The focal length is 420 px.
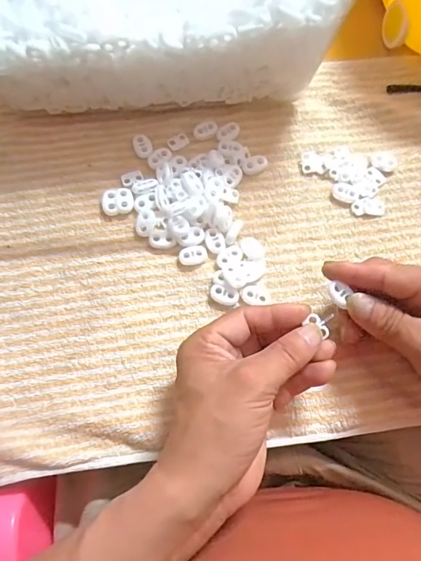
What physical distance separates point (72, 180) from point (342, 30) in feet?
1.101

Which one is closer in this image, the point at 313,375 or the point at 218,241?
the point at 313,375

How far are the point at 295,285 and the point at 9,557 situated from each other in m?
0.272

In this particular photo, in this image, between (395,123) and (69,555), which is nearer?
(69,555)

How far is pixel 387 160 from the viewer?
367mm

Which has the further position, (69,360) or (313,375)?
(69,360)

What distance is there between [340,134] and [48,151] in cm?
25.9

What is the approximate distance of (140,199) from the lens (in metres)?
0.351

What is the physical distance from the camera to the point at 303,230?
35.4 centimetres

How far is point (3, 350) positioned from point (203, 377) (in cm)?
16.4

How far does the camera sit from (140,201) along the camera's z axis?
1.149 ft

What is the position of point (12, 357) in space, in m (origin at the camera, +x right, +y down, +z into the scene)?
(-0.147, 0.057, 0.315)

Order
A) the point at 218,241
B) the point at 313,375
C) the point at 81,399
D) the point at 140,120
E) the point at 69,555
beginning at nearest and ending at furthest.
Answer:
the point at 69,555
the point at 313,375
the point at 81,399
the point at 218,241
the point at 140,120

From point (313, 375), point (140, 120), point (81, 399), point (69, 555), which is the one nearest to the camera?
point (69, 555)

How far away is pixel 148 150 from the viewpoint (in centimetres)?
36.8

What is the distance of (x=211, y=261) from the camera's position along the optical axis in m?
0.341

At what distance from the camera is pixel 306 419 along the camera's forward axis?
0.306m

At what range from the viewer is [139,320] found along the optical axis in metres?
0.325

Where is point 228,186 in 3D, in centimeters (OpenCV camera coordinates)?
(1.5, -7.9, 35.5)

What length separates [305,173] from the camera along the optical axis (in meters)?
0.370

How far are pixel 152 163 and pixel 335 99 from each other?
0.181 meters

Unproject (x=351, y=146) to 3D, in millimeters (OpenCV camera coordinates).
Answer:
(125, -118, 375)

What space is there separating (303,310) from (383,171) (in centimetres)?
17.5
